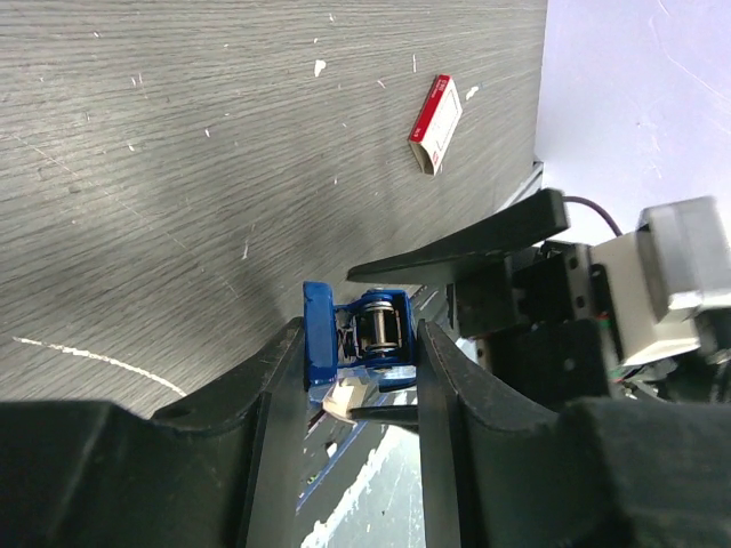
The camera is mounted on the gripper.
Input: Depth check: is pixel (279,518) in front of pixel (656,160) from the camera's point of view? (yes/no)
Output: Yes
Input: Determine whether pixel (679,316) is located at a distance greater than 70 mm from the camera. (yes/no)
Output: Yes
Input: Let me know the depth of pixel (652,35). (in mm) Leave out the unit.
Output: 584
Input: Guess how far pixel (169,35) is from the lens. (in mm) Leave out the unit.
Output: 163
Input: I need to know which is nearer the camera, pixel (514,299) or pixel (480,172).
Output: pixel (514,299)
